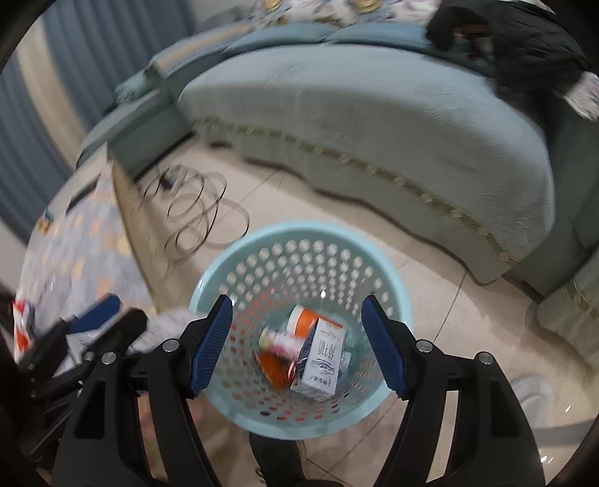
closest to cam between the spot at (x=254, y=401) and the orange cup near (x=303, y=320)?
Pretty sure it's the spot at (x=254, y=401).
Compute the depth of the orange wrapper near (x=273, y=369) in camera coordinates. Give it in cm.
Its depth is about 33.6 cm.
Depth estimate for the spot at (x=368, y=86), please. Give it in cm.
Depth: 38.5 cm.
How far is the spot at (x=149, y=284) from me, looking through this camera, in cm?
Somewhere near 24.5 cm.
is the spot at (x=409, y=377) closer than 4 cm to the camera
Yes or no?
No
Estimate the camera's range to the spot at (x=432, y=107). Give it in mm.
Roughly 321 mm.
